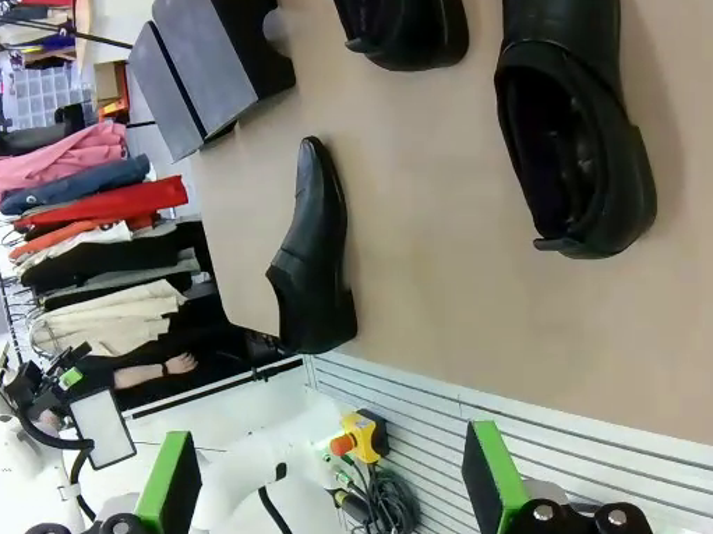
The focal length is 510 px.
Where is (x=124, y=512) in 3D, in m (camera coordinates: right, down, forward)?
(-0.049, 0.053, 0.092)

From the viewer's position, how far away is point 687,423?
306 millimetres

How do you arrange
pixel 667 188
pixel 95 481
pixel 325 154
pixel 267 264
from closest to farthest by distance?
pixel 667 188, pixel 325 154, pixel 267 264, pixel 95 481

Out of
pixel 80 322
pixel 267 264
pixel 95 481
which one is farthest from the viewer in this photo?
pixel 80 322

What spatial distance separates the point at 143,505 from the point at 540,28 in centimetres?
29.3

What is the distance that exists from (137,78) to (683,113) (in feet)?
3.087

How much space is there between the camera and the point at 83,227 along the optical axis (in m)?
1.852

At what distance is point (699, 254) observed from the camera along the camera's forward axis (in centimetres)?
28.1

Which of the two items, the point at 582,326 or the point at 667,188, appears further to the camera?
the point at 582,326

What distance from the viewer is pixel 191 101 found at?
769 millimetres

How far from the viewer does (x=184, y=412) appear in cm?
123.5

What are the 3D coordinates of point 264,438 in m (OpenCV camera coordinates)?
(-0.184, 0.347, 0.975)

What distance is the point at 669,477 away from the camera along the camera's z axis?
0.449 meters

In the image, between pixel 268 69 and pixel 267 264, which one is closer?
pixel 268 69

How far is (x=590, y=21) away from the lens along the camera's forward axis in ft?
0.846

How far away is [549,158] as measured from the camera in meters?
0.313

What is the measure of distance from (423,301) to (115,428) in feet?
3.128

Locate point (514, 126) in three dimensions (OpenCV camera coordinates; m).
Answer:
(0.098, -0.088, 0.297)

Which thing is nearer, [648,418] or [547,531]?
[547,531]

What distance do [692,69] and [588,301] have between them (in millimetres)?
192

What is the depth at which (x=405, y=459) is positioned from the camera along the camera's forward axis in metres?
0.901

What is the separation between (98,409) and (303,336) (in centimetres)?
80.8

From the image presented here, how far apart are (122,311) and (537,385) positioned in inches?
74.82
